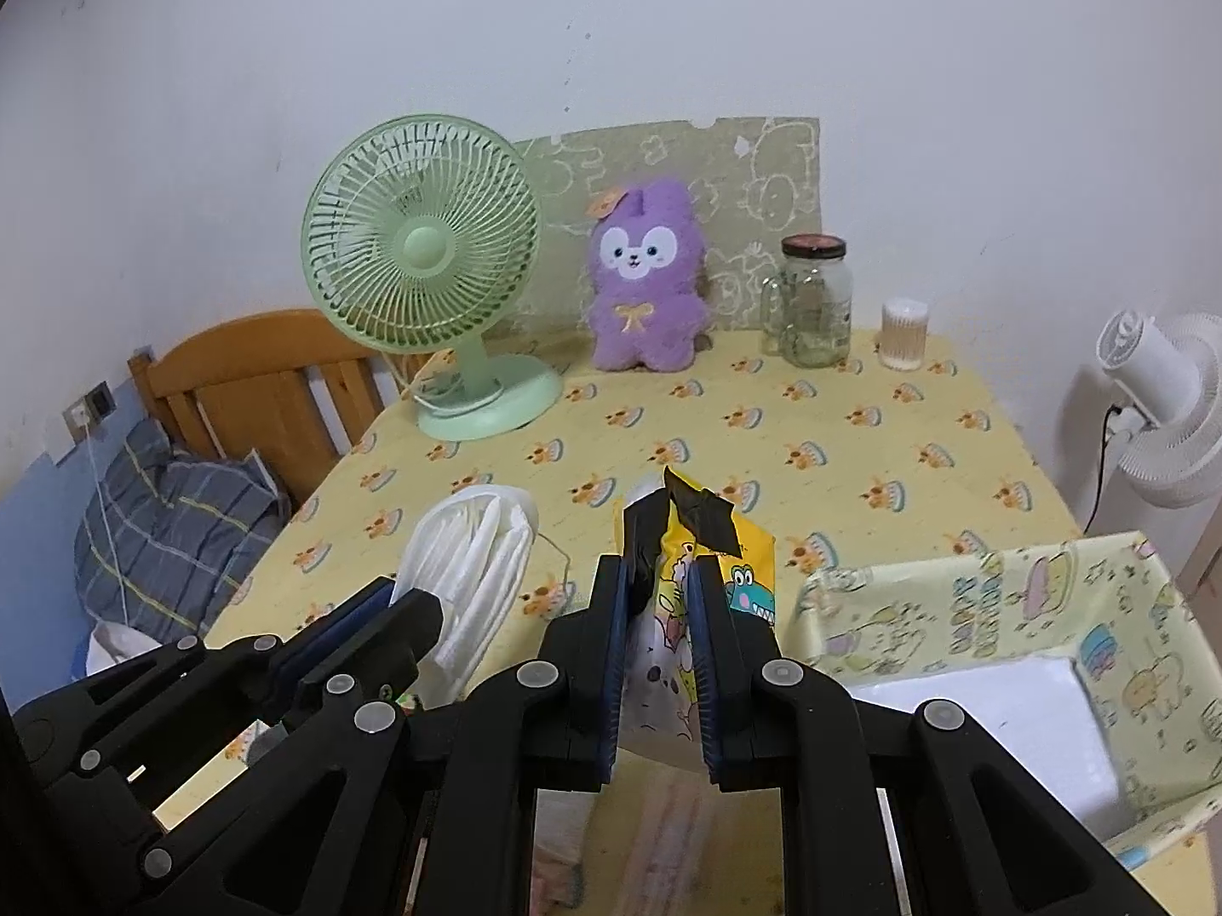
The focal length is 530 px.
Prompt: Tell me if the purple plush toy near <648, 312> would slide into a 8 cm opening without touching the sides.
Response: No.

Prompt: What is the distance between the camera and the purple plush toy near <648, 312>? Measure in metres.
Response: Around 0.561 m.

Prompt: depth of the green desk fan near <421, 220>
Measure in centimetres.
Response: Around 35.8 cm.

